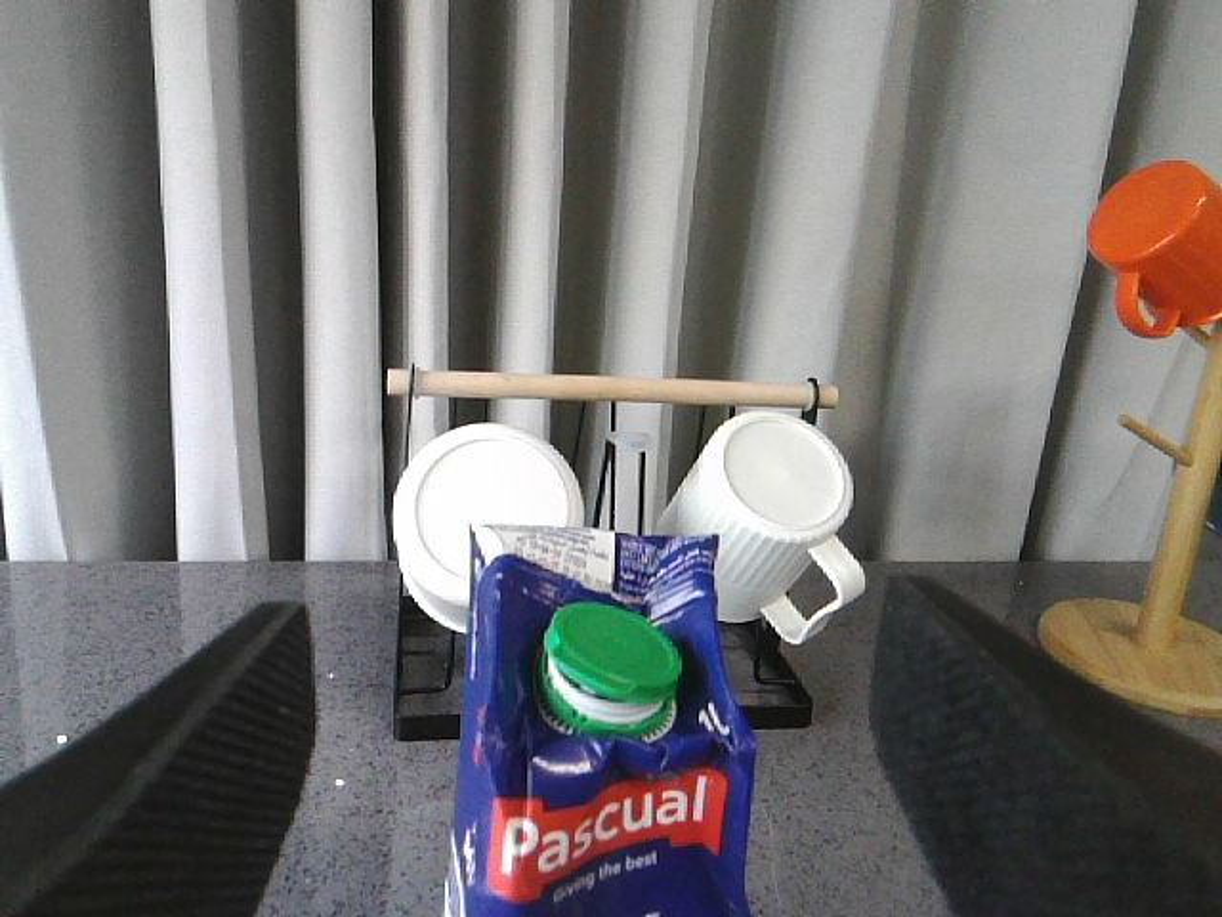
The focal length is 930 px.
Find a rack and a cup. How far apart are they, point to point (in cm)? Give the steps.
Rack: pixel (774, 698), depth ≈ 52.2 cm
Cup: pixel (1156, 224), depth ≈ 50.8 cm
Difference across the image ≈ 33.0 cm
Depth difference = 52.2 − 50.8 = 1.4 cm
Distance = √(difference across the image² + depth difference²) = √(33.0² + 1.4²) = 33.0 cm
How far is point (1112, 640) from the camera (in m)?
0.616
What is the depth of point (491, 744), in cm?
19.1
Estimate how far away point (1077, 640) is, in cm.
61.0
